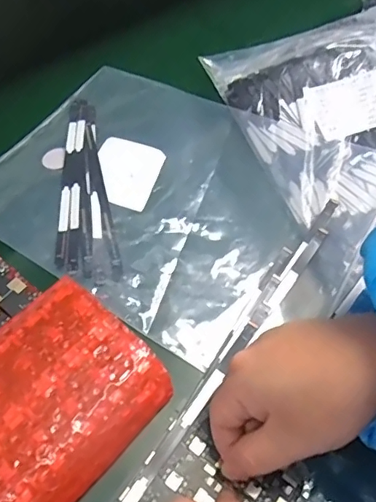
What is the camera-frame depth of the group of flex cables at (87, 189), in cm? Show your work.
Edges: (86, 99), (86, 278)
True span parallel to the image plane ~ 13.2 cm
Span in pixels = 278 - 99 = 179 px
Focal length ~ 510 px
Depth = focal length * true span / span in pixels = 510 * 13.2 / 179 = 37.6 cm
